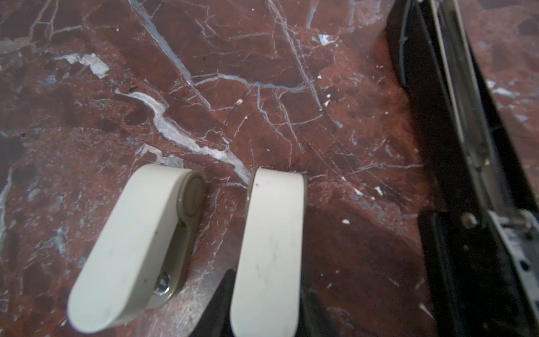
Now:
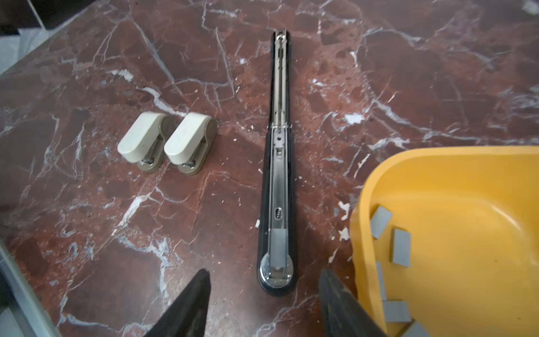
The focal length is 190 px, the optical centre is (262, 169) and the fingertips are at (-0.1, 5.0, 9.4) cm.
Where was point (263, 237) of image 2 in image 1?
out of view
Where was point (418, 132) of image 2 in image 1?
out of view
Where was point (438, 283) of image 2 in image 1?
out of view
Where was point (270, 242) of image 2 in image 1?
out of view
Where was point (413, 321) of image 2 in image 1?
out of view
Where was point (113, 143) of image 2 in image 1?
[73, 219]
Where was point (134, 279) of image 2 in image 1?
out of view
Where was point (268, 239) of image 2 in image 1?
out of view
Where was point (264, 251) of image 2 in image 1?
out of view
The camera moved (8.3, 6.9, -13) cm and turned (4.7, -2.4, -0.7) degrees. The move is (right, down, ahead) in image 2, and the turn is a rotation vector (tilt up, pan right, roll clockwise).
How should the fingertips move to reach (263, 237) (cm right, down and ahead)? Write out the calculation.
Match in image 1: out of view, so can't triangulate
Estimated depth: about 17.2 cm
Right of the camera: about 0.1 cm
Down from the camera: about 5.8 cm
From the fingertips = (right, down, depth) - fingertips = (0.1, 5.8, 17.2) - (-0.1, 5.0, 9.4) = (0.2, 0.8, 7.8) cm
Is that point where the fingertips would close? no
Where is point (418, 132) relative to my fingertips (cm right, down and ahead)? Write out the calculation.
Match in image 1: out of view, so can't triangulate
Estimated depth: about 20.7 cm
Right of the camera: about 17.0 cm
Down from the camera: about -3.8 cm
From the fingertips = (right, down, depth) - fingertips = (17.0, -3.8, 20.7) - (-0.1, 5.0, 9.4) = (17.1, -8.8, 11.3) cm
Is that point where the fingertips would close? no
